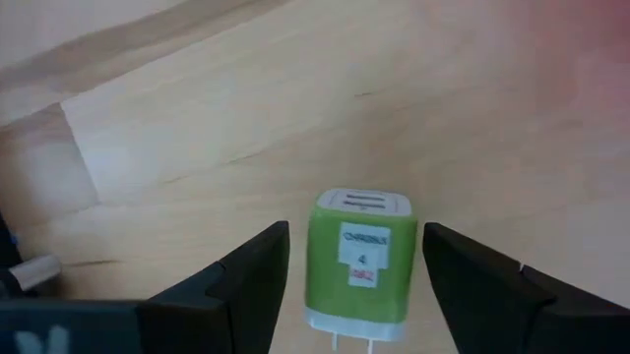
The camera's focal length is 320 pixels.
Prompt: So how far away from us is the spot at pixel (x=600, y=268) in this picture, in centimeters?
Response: Roughly 11.0 cm.

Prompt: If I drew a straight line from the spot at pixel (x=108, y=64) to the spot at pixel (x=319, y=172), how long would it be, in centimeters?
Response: Roughly 9.6 cm.

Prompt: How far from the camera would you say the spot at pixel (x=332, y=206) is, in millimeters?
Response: Roughly 91 mm.

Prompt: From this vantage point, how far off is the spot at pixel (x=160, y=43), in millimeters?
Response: Roughly 122 mm.

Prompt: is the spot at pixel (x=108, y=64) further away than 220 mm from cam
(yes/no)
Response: No.

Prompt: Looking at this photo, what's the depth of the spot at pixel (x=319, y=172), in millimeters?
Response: Roughly 121 mm.

